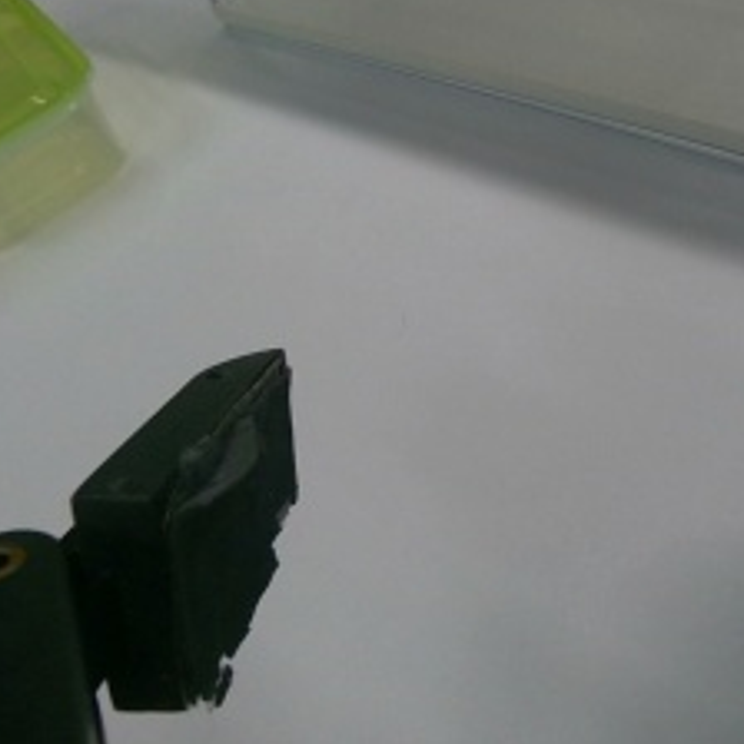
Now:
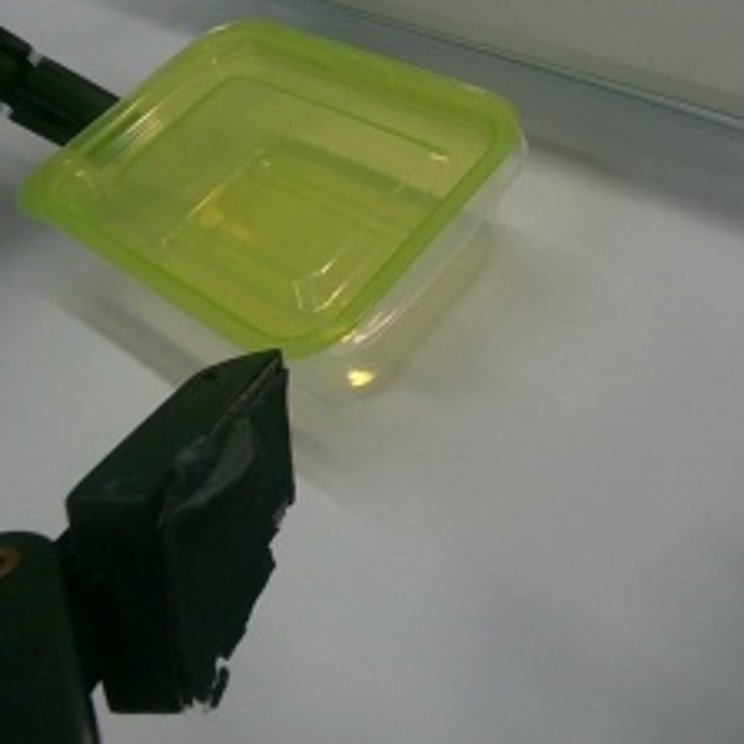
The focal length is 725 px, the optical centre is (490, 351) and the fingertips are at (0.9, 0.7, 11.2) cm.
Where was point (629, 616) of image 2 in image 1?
[605, 625]
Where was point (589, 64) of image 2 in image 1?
[561, 95]
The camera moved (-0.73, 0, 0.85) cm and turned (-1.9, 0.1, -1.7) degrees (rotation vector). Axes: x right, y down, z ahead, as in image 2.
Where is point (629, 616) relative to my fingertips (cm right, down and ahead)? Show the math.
In image 1: (605, 625)
Lens distortion: small
With the camera's turn undone = (605, 625) rotated by (1.9, -0.1, 1.7) degrees = (595, 601)
Disparity in x = 595 - 629 = -34 px
Pixels from centre = 595 - 490 = 105 px
Depth = (focal length × move right - pixels from centre × move ahead) / disparity = (725 × (-0.73) - 105 × 0.85) / (-34) = (-529.25 - 89.25) / (-34) = -618.5 / (-34) = 18.2 cm
Right of the camera = (x - centre x) × depth / focal length = (629 - 490) × 18.2 / 725 = 3.5 cm
Down from the camera = (y - centre y) × depth / focal length = (616 - 351) × 18.2 / 725 = 6.7 cm
Offset = (right, down, depth) - fingertips = (3.5, 6.7, 18.2) - (0.9, 0.7, 11.2) = (2.6, 6.0, 7.0) cm
Between the fingers? no
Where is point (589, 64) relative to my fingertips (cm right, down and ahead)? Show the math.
In image 1: (561, 95)
Lens distortion: small, but there's too little parallax to triangulate reliably
Estimated depth ≈ 28.9 cm
Right of the camera = (x - centre x) × depth / focal length = (589 - 490) × 28.9 / 725 = 3.9 cm
Down from the camera = (y - centre y) × depth / focal length = (64 - 351) × 28.9 / 725 = -11.4 cm
Offset = (right, down, depth) - fingertips = (3.9, -11.4, 28.9) - (0.9, 0.7, 11.2) = (3.0, -12.1, 17.7) cm
Between the fingers? no
